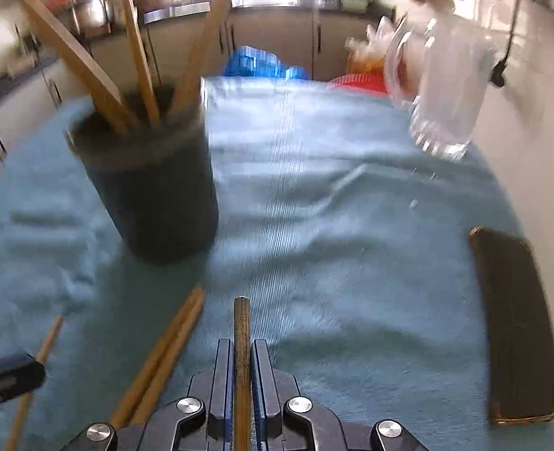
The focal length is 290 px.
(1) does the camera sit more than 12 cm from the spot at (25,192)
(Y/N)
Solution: Y
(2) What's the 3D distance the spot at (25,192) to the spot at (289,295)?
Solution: approximately 33.2 cm
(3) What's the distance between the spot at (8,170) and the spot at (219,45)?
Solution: approximately 110.9 cm
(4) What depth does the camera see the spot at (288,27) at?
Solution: approximately 104.3 cm
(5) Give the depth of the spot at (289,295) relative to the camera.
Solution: approximately 17.6 cm
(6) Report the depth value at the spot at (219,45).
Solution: approximately 112.2 cm
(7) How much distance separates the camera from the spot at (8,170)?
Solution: approximately 29.9 cm
